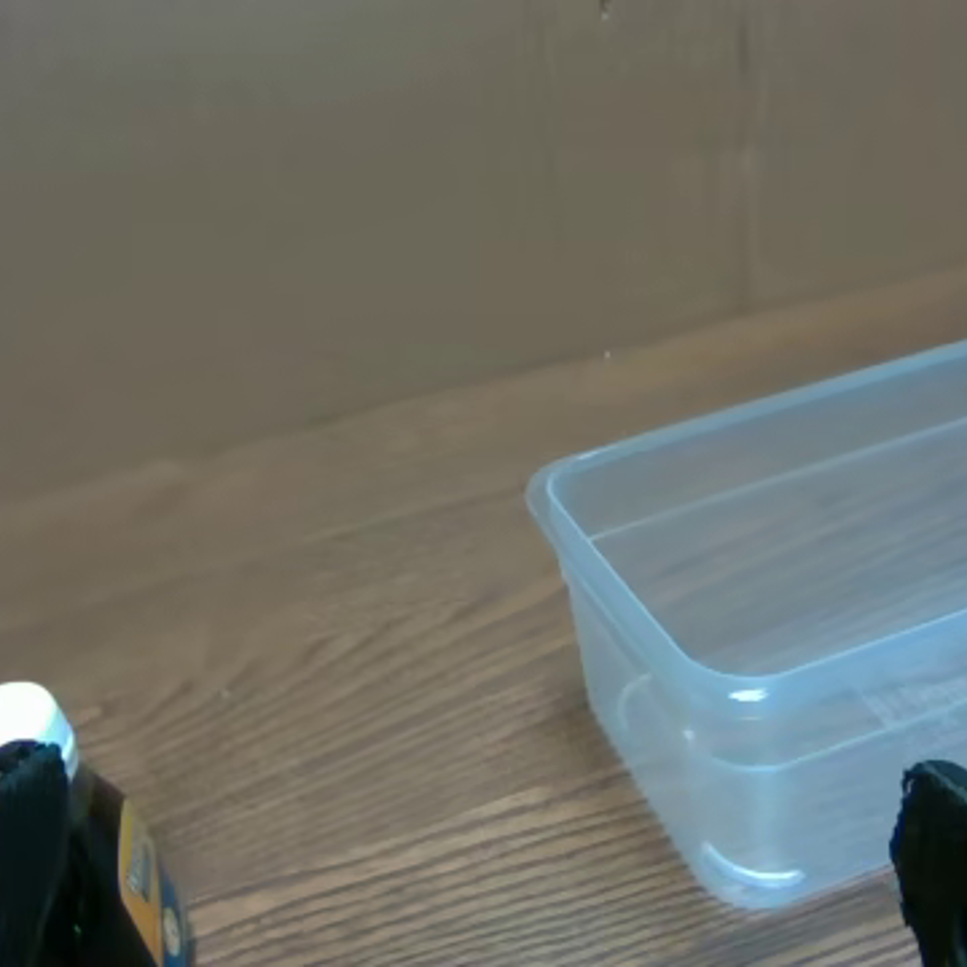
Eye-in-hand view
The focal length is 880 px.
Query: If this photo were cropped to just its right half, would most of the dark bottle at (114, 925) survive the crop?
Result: no
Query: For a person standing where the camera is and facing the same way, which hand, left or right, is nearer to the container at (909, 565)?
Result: right
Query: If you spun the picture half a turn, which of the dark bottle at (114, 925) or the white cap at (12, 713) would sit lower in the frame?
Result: the white cap
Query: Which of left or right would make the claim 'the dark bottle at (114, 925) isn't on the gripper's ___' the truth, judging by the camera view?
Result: right
